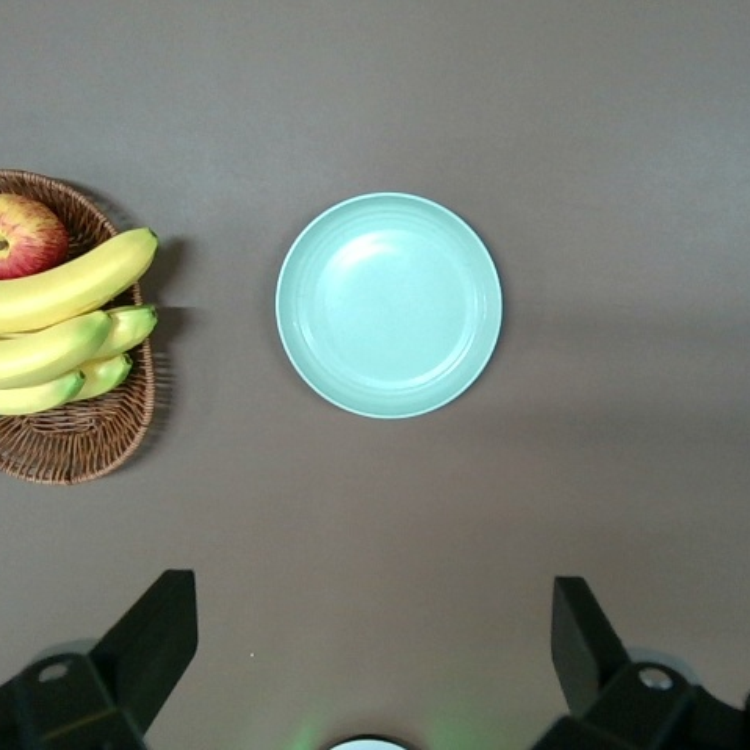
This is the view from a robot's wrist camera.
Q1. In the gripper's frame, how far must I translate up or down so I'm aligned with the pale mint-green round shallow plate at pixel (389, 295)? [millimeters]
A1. 106 mm up

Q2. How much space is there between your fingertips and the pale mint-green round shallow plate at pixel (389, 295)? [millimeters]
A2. 412 mm

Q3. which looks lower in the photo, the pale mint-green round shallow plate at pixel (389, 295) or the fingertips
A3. the fingertips

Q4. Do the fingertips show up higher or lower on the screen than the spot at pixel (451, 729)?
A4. higher

